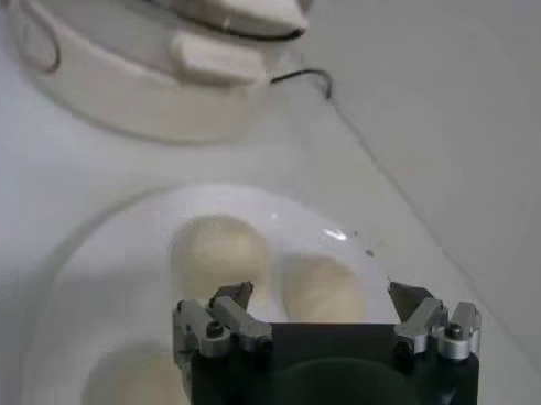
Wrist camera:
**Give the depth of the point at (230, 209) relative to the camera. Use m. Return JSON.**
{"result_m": 0.360}

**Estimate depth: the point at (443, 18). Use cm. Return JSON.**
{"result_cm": 48.5}

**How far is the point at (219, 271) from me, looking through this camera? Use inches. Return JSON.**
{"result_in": 12.6}

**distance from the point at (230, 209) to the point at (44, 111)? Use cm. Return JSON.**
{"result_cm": 18.8}

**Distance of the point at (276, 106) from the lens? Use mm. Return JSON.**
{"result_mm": 495}

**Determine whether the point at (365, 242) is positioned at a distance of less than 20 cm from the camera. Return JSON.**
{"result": false}

